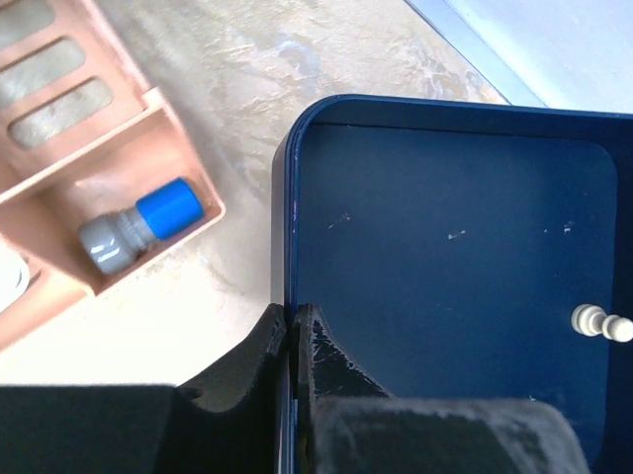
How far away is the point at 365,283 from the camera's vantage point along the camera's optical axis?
0.200 meters

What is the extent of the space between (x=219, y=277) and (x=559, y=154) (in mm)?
214

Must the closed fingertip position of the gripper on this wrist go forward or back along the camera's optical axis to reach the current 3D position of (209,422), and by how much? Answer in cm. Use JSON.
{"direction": "back", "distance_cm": 10.5}

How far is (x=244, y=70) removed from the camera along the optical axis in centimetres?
27.0

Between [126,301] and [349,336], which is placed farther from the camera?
[126,301]

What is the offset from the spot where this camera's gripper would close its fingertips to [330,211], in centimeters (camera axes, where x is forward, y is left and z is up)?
(4.6, -1.3, 3.8)

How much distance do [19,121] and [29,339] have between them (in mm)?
117

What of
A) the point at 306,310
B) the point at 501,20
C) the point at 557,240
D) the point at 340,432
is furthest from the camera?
the point at 501,20

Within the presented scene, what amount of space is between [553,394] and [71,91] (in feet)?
1.015

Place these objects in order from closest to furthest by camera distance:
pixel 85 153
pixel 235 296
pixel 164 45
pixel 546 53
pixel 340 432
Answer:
pixel 340 432, pixel 85 153, pixel 164 45, pixel 235 296, pixel 546 53

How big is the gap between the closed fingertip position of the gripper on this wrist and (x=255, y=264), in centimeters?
15.0

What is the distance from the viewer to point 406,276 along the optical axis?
20.3 centimetres

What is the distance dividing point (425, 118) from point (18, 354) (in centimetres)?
26.4

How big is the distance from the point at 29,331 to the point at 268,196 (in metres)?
0.156

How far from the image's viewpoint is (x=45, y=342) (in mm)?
256

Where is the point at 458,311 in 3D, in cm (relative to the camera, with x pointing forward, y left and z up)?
(20.9, -7.0, -3.7)

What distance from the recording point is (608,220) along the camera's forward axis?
0.714 feet

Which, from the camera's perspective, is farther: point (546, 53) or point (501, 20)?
point (546, 53)

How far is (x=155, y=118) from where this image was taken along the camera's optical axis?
188mm

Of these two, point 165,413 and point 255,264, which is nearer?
point 165,413

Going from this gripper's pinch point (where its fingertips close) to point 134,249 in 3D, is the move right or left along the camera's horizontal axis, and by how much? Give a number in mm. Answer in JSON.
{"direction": "left", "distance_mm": 95}

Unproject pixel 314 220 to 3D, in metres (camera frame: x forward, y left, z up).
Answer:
(0.193, 0.001, 0.007)

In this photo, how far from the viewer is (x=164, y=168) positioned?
0.259 meters

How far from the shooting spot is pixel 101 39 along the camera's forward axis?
0.237 metres

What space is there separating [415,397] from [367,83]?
21.0 cm

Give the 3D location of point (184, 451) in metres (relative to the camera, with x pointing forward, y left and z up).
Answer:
(0.039, 0.012, -0.020)

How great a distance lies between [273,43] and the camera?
0.274m
